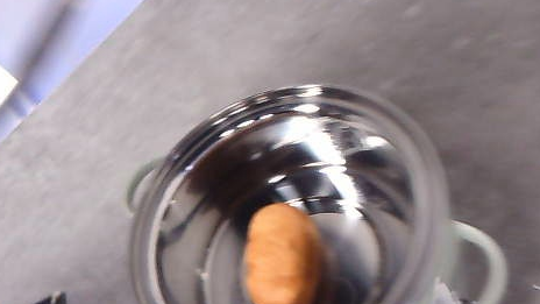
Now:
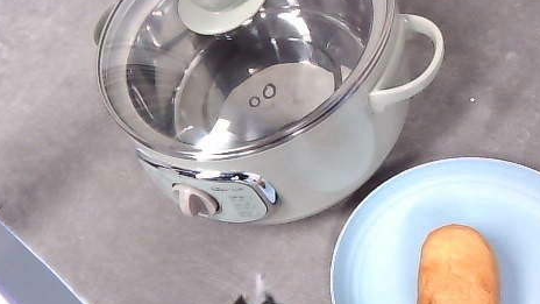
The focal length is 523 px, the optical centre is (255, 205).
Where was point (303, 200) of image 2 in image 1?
out of view
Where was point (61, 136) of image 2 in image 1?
[95, 269]
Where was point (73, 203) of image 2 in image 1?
out of view
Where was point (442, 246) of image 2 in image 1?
out of view
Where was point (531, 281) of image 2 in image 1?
out of view
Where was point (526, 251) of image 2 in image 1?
out of view
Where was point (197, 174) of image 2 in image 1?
out of view
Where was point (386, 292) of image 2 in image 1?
out of view
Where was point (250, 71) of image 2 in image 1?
hidden
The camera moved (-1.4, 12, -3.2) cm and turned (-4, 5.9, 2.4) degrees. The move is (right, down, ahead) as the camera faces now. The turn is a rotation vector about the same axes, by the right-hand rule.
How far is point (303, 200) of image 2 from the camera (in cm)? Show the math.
In image 1: out of view, so can't triangulate
Depth by eye ≈ 41.0 cm
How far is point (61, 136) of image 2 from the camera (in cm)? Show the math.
In image 1: (95, 269)
Lens distortion: small
Corrected for the turn = (95, 269) rotated by (4, -5.9, -2.4) degrees = (37, 242)
Parallax in y = 242 − 136 = 106 px
Pixels from centre = 242 − 205 = 37 px
Depth = (focal length × move down − pixels from centre × move ahead) / parallax = (523 × 12 − 37 × (-3.2)) / 106 = (6276 − (-118.4)) / 106 = 6394.4 / 106 = 60.3 cm
